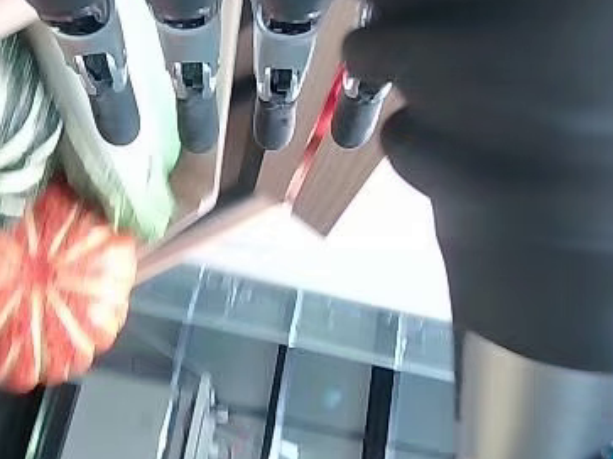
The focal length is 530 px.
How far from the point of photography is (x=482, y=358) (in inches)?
2.58

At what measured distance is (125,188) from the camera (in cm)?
46.2

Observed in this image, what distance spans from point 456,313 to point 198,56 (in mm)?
100

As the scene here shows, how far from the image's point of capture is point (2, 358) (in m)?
0.45

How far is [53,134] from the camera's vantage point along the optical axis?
0.38 m

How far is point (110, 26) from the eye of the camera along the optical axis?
0.368 feet

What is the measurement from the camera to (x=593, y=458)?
0.223 ft

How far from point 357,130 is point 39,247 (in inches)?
15.89

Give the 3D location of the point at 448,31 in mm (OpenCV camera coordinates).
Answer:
(12, -17, 49)

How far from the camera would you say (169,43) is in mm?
133

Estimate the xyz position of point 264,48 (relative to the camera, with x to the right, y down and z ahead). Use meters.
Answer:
(-0.011, -0.044, 0.134)

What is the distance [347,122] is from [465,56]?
10.2 centimetres

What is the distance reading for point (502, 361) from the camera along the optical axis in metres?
0.06

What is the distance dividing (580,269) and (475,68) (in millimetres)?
22
